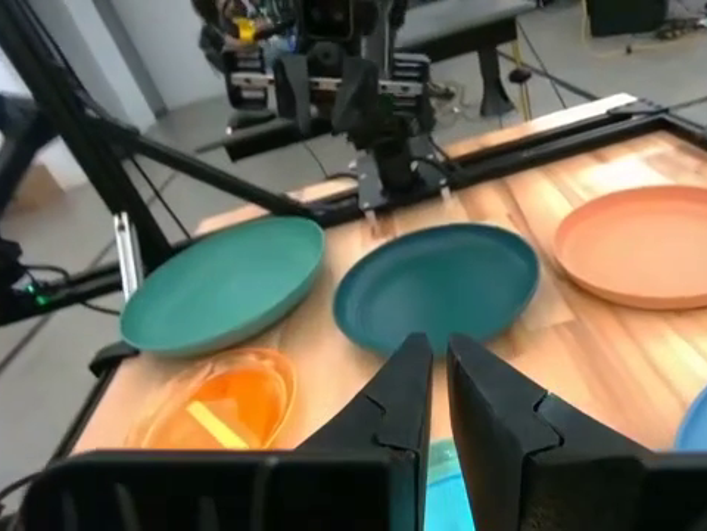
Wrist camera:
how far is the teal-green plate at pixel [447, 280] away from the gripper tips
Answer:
roughly 38.0 cm
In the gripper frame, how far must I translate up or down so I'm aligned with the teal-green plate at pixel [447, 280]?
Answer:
down by 12.8 cm
